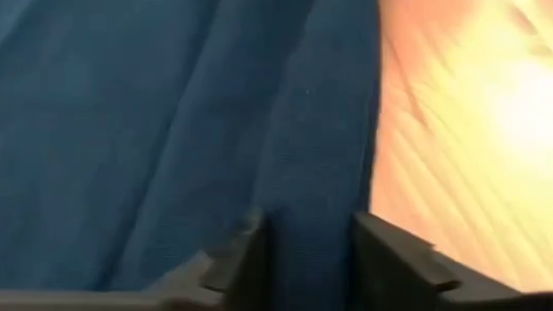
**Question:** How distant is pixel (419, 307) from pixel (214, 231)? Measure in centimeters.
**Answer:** The distance separating pixel (214, 231) and pixel (419, 307) is roughly 8 cm.

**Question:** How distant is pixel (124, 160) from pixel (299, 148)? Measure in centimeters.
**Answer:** The distance separating pixel (299, 148) and pixel (124, 160) is roughly 8 cm.

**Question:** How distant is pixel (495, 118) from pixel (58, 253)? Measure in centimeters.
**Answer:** The distance separating pixel (58, 253) and pixel (495, 118) is roughly 19 cm.

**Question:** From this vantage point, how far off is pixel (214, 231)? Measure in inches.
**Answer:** The distance between the lens and pixel (214, 231) is 5 in.

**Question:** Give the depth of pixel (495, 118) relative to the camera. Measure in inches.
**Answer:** Pixel (495, 118) appears at a camera distance of 6 in.

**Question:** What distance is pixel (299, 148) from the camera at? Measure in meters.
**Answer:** From the lens, pixel (299, 148) is about 0.14 m away.

